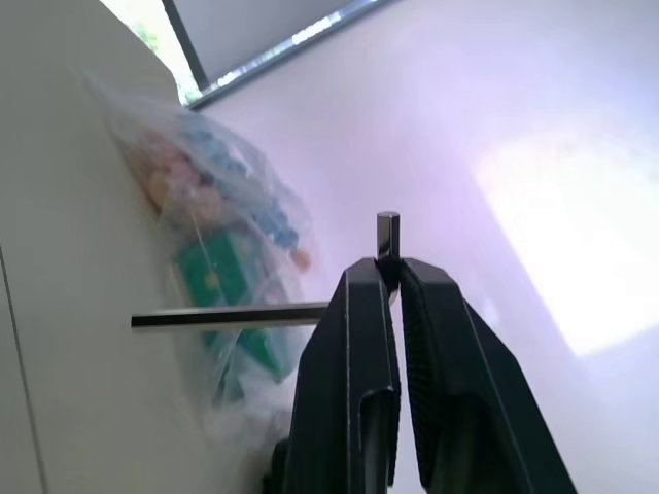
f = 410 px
What is the depth value of the spot at pixel x=370, y=28 in metres?
Depth: 0.854 m.
I'd like the distance from the camera to the spot at pixel x=327, y=341. Answer in metres.
I'd say 0.070 m.
How far away from the viewer does the spot at pixel x=455, y=303 sit in metres?
Around 0.074 m.
Find the depth of the spot at pixel x=379, y=295. Answer in metres.
Roughly 0.077 m from the viewpoint.
What's the distance to the spot at pixel x=426, y=458 from the camera position in metres?
About 0.067 m.
Tell me if the spot at pixel x=369, y=327 is beyond 0.1 m from the camera.
No.
What is the distance between the camera and the spot at pixel x=359, y=325 in metres?
Approximately 0.070 m.
